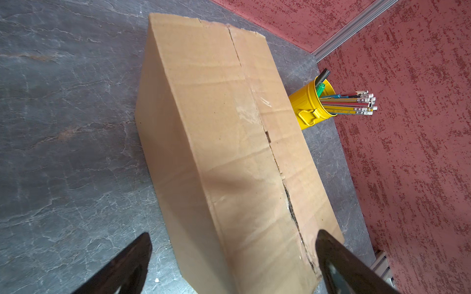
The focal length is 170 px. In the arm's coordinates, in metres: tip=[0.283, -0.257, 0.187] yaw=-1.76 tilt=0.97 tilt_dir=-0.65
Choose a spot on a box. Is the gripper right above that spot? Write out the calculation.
Box: at (244, 203)
Where the gripper would land: (216, 238)
Gap right in the picture ≈ 0.017 m
Gap up in the picture ≈ 0.021 m
Picture right, in the arm's axes = (cos(yaw), sin(yaw)) = (cos(-1.76), sin(-1.76)) = (-0.188, -0.982)
Picture up, in the arm's axes = (-sin(yaw), cos(yaw)) = (0.982, -0.188)
Move = gap right · picture right + gap up · picture up = 0.017 · (-0.188, -0.982) + 0.021 · (0.982, -0.188) = (0.017, -0.021) m
Goal = tip + move = (0.283, -0.257) + (0.017, -0.021) = (0.300, -0.278) m
Distance to move = √(0.017² + (-0.021)²) = 0.027 m
Lined up (within 0.02 m)? 0.027 ≥ 0.02, so no
